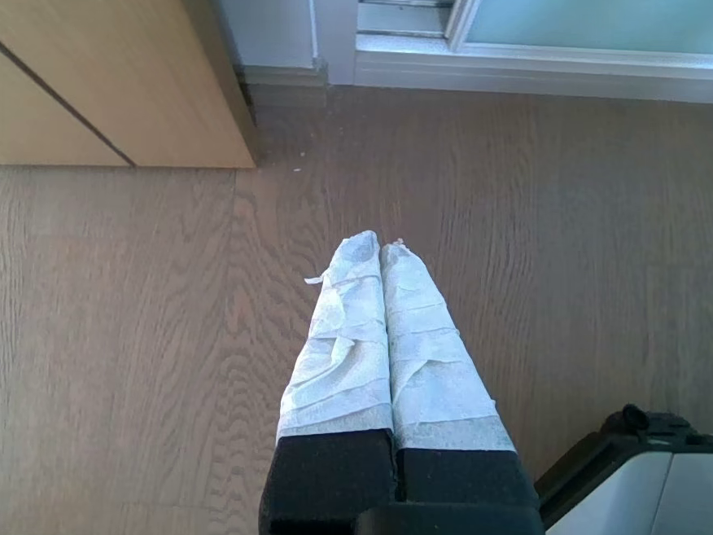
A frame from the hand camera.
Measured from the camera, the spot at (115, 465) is 61.7cm away.
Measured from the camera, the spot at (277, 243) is 67.7cm away.
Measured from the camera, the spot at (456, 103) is 72.2cm away.
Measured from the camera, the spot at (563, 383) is 67.7cm away.
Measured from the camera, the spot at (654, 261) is 70.5cm away.
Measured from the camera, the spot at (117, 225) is 65.8cm away.
